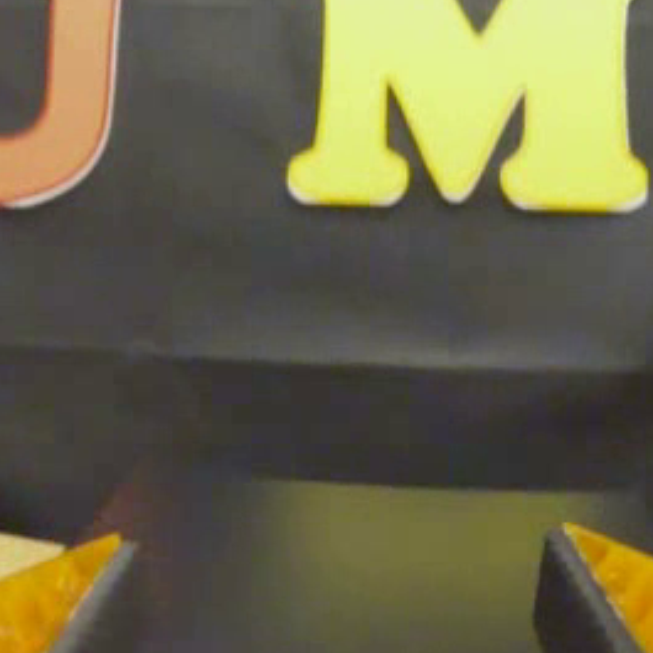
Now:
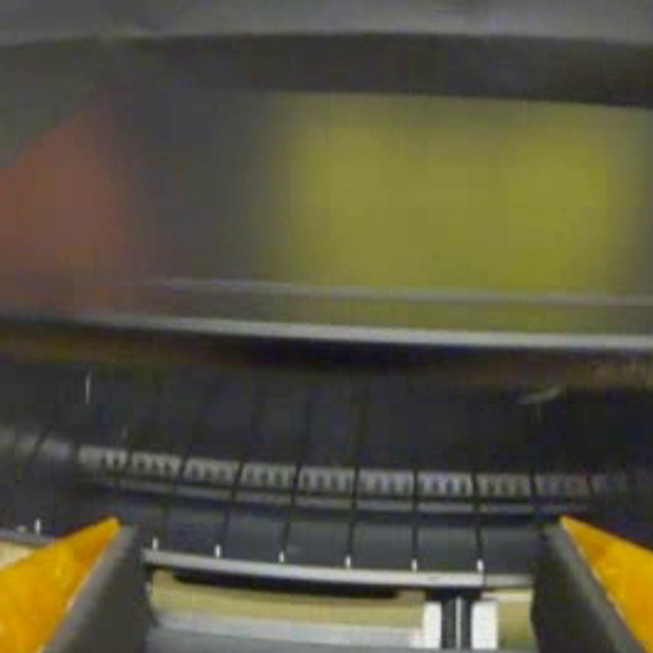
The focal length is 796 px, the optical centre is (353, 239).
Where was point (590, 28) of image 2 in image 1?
[559, 353]
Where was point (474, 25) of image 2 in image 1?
[455, 354]
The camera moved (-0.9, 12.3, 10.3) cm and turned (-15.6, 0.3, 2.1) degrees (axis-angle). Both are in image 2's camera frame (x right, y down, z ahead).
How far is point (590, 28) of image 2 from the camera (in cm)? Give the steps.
Same point in image 1: (559, 353)
Lens distortion: too large to triangulate
Estimated depth ≈ 64.1 cm
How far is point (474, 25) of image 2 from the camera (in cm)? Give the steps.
Same point in image 1: (455, 354)
Lens distortion: too large to triangulate
Estimated depth ≈ 64.2 cm
